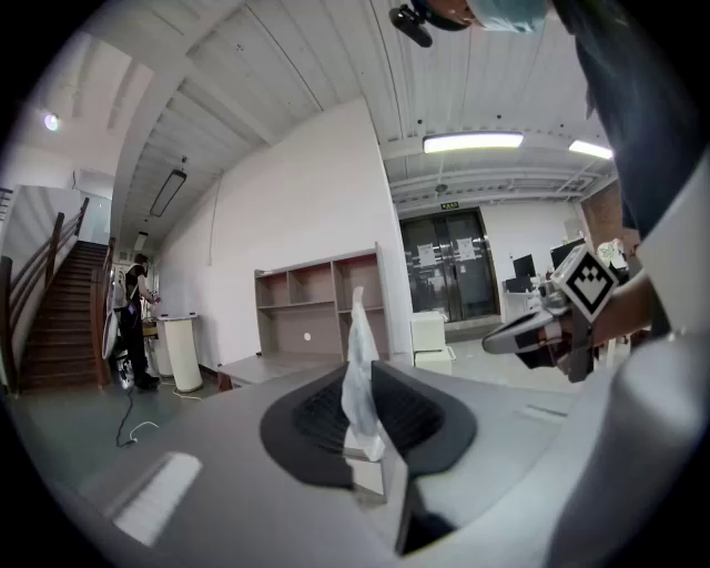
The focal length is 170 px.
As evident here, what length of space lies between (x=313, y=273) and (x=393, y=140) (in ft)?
6.422

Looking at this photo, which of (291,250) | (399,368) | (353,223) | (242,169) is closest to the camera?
(399,368)

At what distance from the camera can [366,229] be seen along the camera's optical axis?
3.206ft

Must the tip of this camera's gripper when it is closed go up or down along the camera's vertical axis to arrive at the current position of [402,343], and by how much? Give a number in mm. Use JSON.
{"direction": "down", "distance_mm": 286}

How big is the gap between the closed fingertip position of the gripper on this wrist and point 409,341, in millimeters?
843

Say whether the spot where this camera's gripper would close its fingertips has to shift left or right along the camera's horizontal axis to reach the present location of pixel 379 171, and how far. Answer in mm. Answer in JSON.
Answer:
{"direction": "right", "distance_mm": 132}

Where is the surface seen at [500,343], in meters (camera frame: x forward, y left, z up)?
(0.166, -0.180, -0.078)

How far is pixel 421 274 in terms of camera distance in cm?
338.4

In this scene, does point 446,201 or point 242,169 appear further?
point 446,201

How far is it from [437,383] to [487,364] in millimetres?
2442

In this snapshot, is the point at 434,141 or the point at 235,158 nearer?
the point at 434,141

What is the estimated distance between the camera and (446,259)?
10.617ft

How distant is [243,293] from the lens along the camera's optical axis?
127.8 centimetres

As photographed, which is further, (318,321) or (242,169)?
(242,169)

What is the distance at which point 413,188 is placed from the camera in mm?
2379

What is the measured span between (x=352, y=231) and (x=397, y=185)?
1.945m

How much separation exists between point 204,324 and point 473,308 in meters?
4.362

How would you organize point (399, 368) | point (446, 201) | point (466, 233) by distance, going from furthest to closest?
point (466, 233), point (446, 201), point (399, 368)

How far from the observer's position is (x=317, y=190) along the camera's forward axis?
1.111m

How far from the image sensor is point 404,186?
94.66 inches

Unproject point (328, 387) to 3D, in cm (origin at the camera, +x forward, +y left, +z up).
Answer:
(8.3, 1.6, -5.9)

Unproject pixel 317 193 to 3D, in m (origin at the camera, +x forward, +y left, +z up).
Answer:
(1.109, 0.295, 0.639)

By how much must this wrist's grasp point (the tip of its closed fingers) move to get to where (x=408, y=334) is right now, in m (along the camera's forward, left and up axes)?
(0.755, -0.265, -0.235)

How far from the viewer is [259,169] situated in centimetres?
138.6

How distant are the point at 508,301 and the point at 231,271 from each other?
14.398 ft

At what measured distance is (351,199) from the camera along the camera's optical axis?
1.023m

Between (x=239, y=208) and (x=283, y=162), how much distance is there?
0.652 meters
